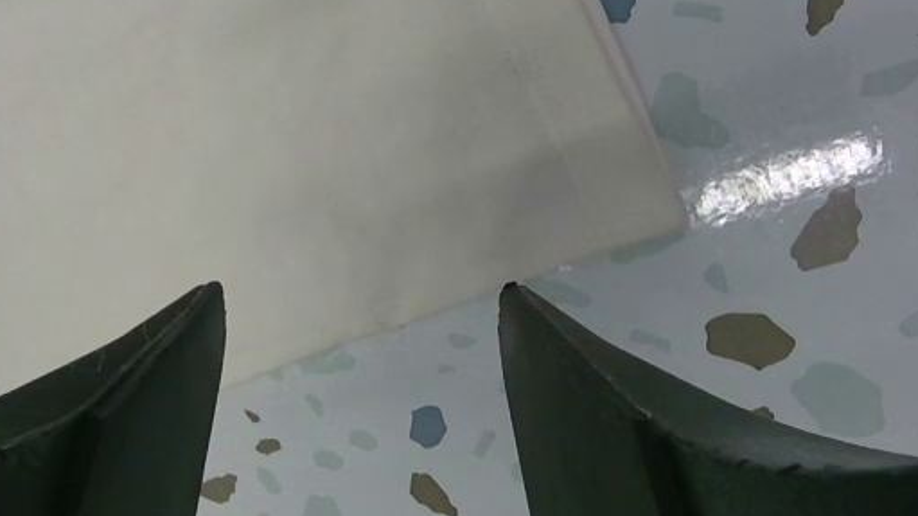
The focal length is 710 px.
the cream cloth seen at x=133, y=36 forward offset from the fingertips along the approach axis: 10.0 cm
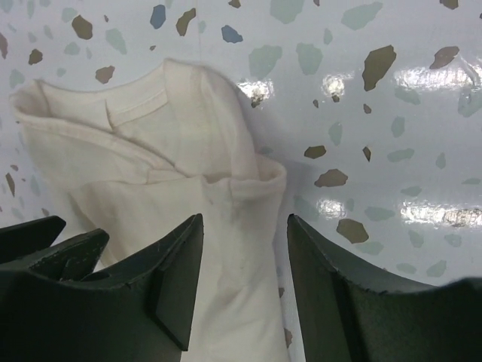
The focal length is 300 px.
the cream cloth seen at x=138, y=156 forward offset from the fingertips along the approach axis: 8.9 cm
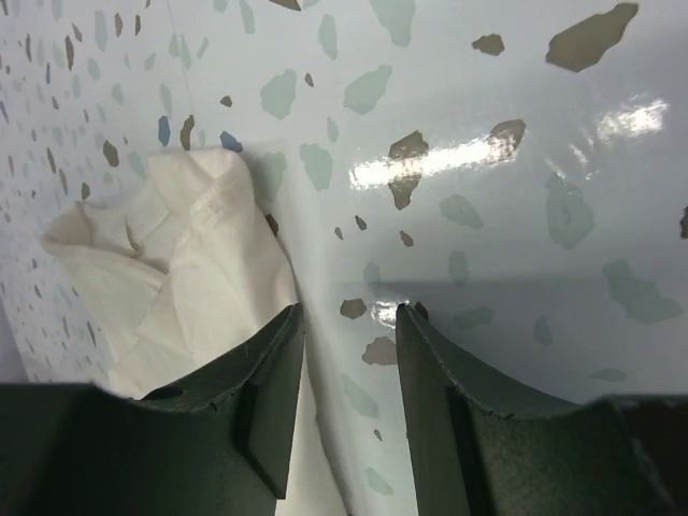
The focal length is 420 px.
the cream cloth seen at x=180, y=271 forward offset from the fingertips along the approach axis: 4.7 cm
